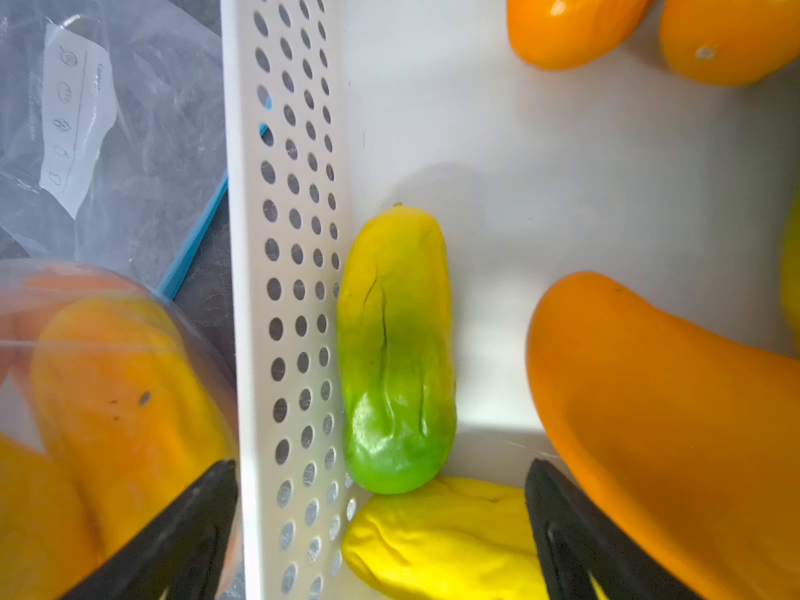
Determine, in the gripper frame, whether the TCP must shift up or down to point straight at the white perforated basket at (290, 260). up
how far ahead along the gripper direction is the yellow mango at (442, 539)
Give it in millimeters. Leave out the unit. 15
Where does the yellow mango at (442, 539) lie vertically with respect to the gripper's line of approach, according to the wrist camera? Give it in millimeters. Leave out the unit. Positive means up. -51
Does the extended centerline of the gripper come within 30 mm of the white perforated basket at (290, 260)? no
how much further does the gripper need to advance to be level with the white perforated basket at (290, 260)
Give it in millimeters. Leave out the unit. 67
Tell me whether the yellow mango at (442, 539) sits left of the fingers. no
